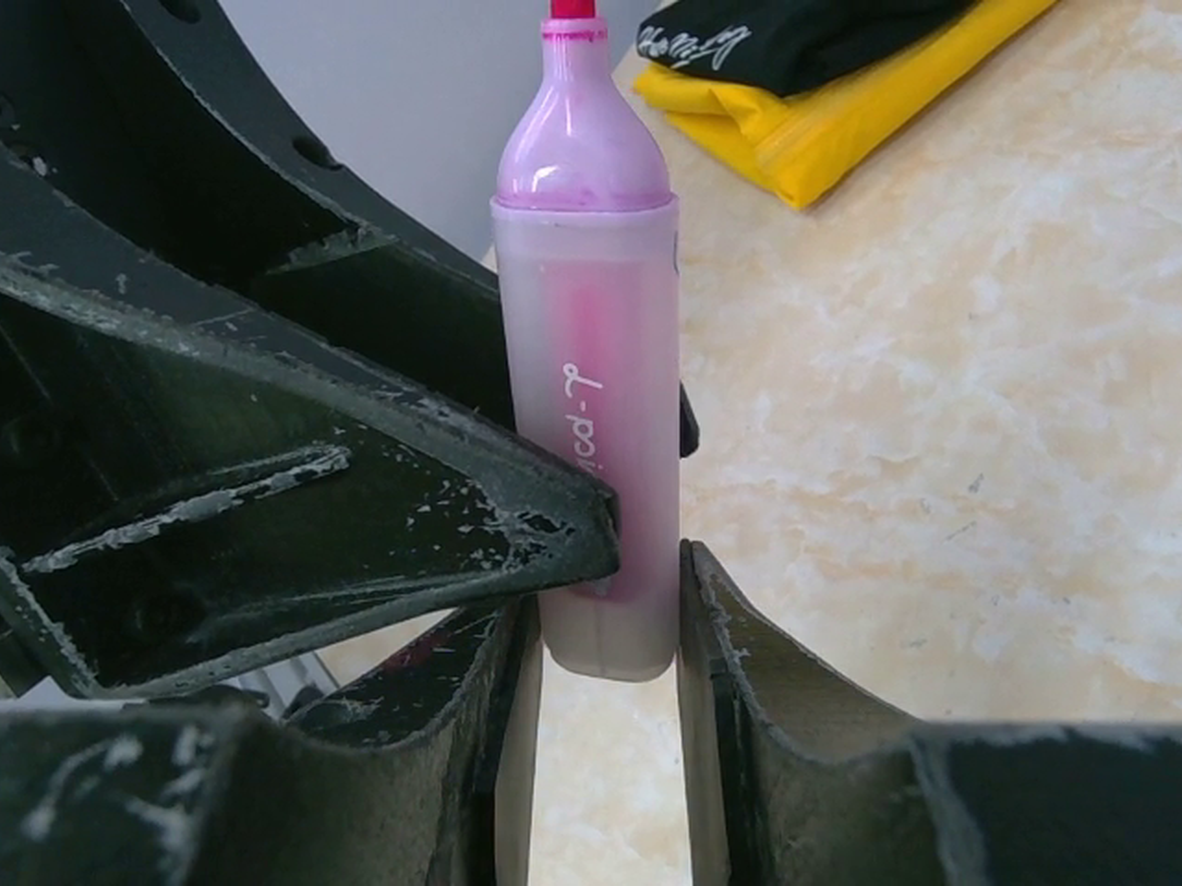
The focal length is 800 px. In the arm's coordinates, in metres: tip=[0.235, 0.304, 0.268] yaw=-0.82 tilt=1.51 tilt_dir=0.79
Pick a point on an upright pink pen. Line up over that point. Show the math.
Upright pink pen: pixel (590, 423)
Going straight down, the gripper lands at: (616, 558)
Error right in the picture ≈ 0.017 m (as if seen from straight overhead; perspective puts the point's pixel left of the landing spot)
Error up in the picture ≈ 0.002 m
Picture right, in the arm's axes = (cos(yaw), sin(yaw)) = (cos(-0.82), sin(-0.82)) = (0.682, -0.731)
Picture up, in the arm's axes = (-sin(yaw), cos(yaw)) = (0.731, 0.682)
Move = error right × picture right + error up × picture up = 0.017 × (0.682, -0.731) + 0.002 × (0.731, 0.682) = (0.013, -0.011) m
Goal = tip + move = (0.235, 0.304) + (0.013, -0.011) = (0.248, 0.293) m
Distance to move = √(0.013² + (-0.011)²) = 0.017 m
Lined up to begin with (within 0.02 m)? 0.017 < 0.02, so yes
